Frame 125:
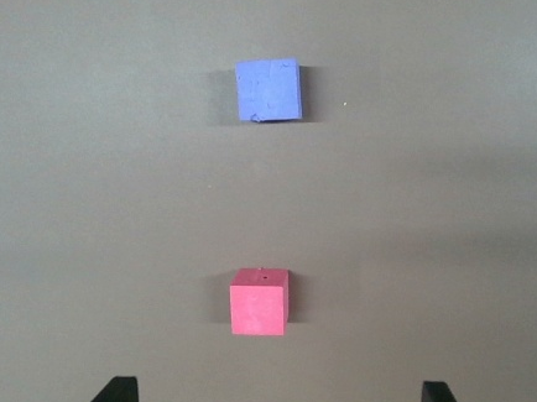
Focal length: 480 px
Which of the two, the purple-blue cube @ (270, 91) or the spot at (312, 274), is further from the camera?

spot at (312, 274)

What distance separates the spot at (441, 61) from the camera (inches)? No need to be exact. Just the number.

20

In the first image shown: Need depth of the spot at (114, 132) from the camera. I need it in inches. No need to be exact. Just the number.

23

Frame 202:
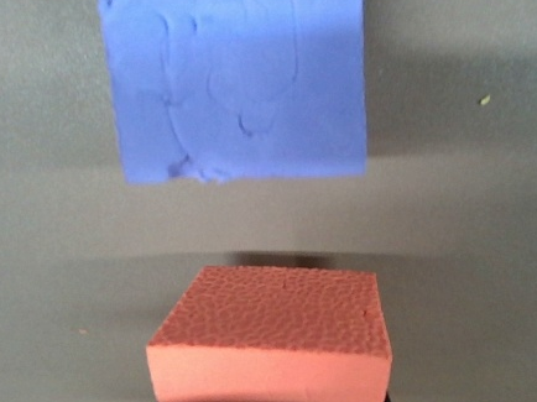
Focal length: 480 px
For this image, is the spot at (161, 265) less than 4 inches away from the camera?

Nope.

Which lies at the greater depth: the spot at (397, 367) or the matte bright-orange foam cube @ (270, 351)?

spot at (397, 367)

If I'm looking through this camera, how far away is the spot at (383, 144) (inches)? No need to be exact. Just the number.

7

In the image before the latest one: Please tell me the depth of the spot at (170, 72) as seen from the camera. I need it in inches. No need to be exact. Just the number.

22

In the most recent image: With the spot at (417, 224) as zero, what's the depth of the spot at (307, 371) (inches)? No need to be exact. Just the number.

-3

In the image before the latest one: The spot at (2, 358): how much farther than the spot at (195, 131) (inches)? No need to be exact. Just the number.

3

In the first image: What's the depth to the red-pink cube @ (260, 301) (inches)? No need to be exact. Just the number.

21

